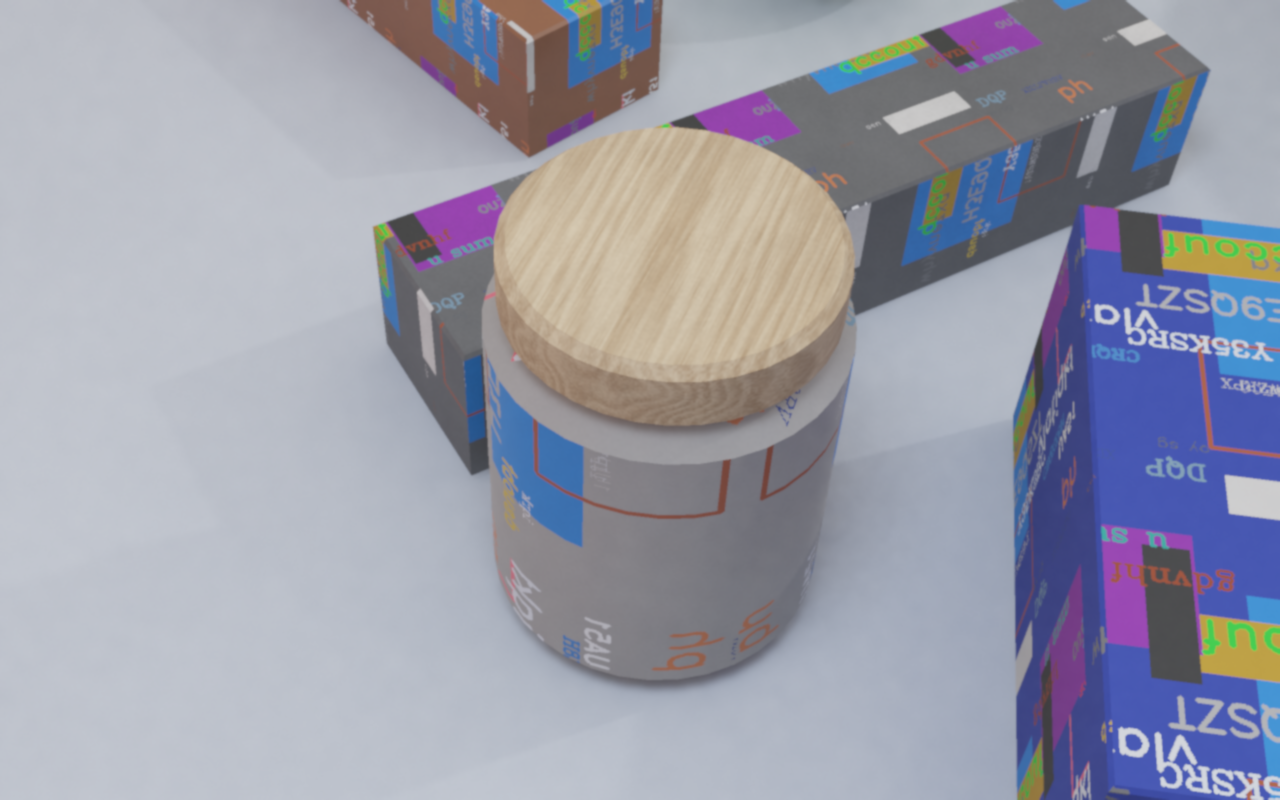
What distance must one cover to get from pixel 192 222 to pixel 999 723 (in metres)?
0.234

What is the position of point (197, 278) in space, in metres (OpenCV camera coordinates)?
(-0.109, -0.030, 0.413)

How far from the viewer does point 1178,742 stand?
0.852 ft

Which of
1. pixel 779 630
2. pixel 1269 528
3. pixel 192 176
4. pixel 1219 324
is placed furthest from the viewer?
pixel 192 176

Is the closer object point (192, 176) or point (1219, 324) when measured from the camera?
point (1219, 324)

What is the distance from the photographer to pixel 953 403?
0.394 metres

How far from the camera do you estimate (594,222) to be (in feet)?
0.958

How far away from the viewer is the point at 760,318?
0.913 ft

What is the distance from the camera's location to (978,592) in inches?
14.15

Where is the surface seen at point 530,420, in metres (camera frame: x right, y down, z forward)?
(-0.019, 0.004, 0.290)

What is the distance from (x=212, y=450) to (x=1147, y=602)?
208 mm

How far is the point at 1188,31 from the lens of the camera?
49.2cm

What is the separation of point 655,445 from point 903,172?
0.134 meters

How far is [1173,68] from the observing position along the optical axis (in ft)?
1.364

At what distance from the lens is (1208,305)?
1.057 ft

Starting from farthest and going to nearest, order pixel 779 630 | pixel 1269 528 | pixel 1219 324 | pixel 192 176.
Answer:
pixel 192 176
pixel 779 630
pixel 1219 324
pixel 1269 528

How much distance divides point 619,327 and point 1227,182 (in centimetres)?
24.1

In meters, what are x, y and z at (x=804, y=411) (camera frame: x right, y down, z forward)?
(0.028, 0.002, 0.290)

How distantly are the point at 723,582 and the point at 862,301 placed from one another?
11.8 centimetres

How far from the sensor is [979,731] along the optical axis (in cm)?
33.7

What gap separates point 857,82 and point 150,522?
0.196 m

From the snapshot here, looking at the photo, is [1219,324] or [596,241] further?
[1219,324]
